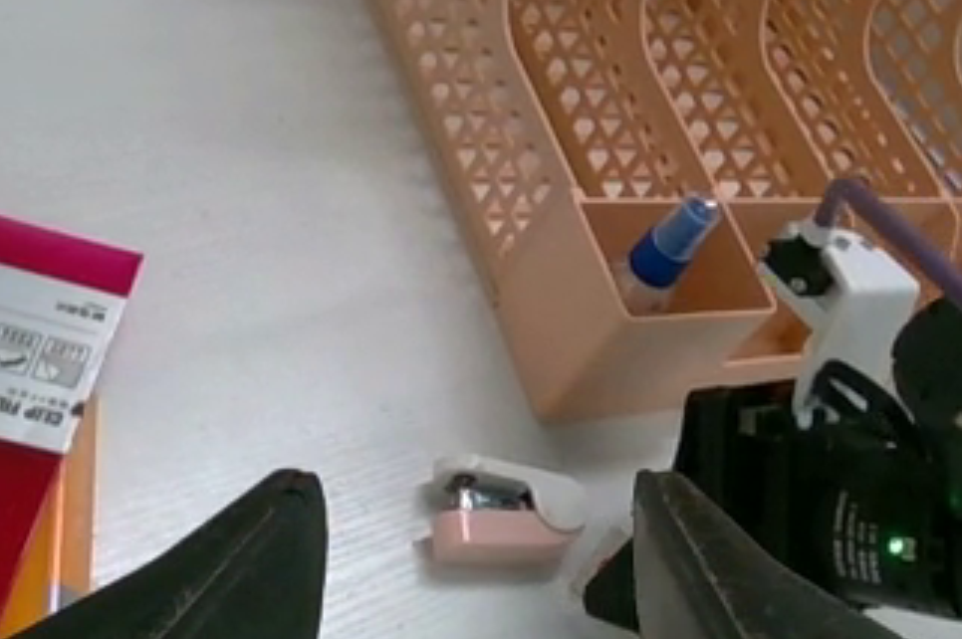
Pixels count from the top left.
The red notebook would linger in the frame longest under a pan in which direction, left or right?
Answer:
left
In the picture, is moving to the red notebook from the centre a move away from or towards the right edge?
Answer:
away from
